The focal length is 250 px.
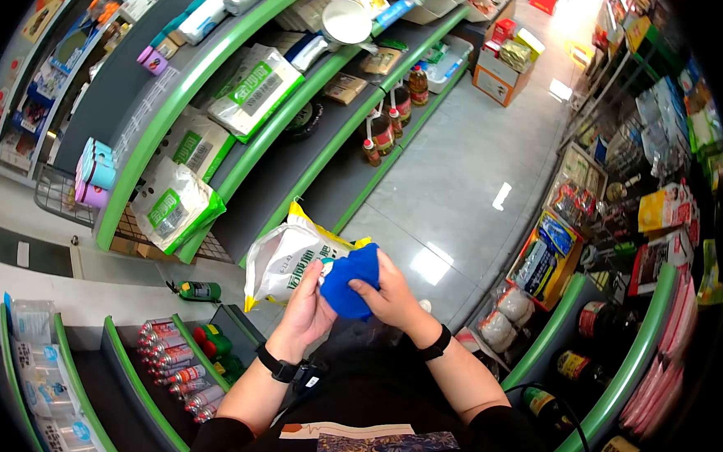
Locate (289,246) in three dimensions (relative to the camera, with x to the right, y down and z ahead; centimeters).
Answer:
(-24.2, 6.8, 82.9)

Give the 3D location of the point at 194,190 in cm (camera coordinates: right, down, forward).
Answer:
(-39.1, -8.3, 49.7)

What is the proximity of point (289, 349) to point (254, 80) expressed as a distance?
57.6 cm

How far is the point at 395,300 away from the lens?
335 millimetres

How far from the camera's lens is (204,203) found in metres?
0.52

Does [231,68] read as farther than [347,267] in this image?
Yes

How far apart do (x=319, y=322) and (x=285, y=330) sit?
0.186 ft

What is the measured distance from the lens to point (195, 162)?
53.3 centimetres

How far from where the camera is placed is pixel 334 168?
123.8cm

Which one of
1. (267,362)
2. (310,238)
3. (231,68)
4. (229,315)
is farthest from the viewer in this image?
(229,315)

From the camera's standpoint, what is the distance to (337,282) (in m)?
0.33

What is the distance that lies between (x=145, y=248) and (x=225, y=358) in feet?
2.65

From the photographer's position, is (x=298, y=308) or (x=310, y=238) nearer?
(x=298, y=308)

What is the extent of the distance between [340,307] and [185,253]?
0.50 metres

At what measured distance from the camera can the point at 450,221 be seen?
1.32 metres

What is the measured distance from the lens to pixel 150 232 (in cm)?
49.4

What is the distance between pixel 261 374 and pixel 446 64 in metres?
1.65

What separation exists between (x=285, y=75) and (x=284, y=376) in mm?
661

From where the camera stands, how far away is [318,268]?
365 millimetres

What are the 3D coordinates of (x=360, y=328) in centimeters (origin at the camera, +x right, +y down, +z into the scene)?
(-0.1, 25.8, 60.5)

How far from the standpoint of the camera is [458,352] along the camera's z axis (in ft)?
1.09

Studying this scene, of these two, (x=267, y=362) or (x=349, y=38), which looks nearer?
(x=267, y=362)

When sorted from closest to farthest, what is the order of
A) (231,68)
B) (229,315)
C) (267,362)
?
(267,362)
(231,68)
(229,315)
